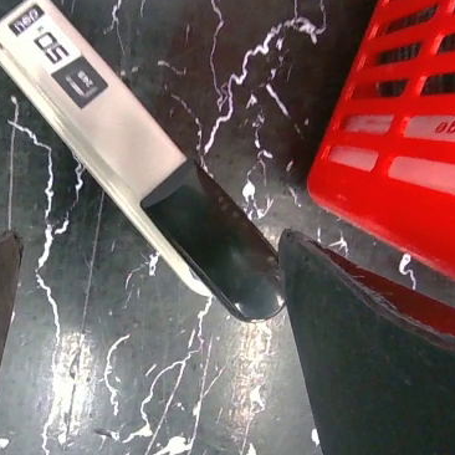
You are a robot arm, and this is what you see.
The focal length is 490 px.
Is the red basket @ (450, 127) within a radius of 19 centimeters around the gripper fingertips?
A) No
B) Yes
B
